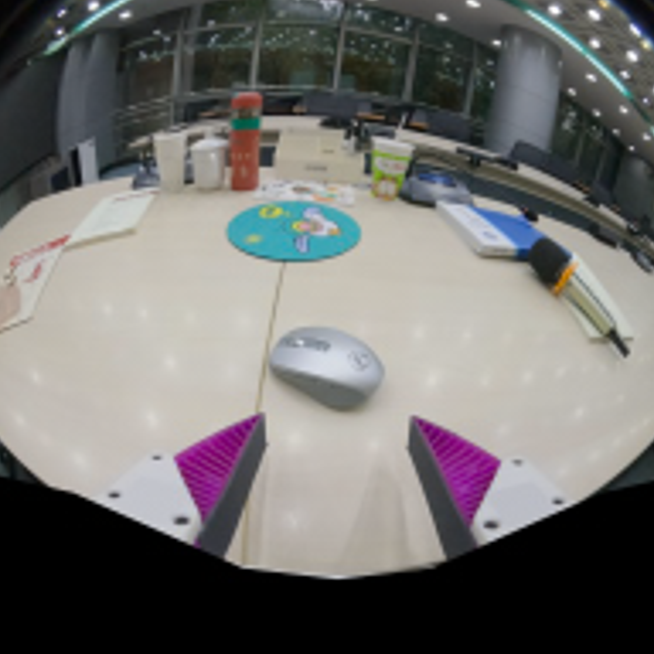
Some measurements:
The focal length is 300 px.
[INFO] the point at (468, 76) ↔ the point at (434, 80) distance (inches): 29.4
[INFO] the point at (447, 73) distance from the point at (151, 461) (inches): 243.3
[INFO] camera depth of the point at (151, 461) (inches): 3.7
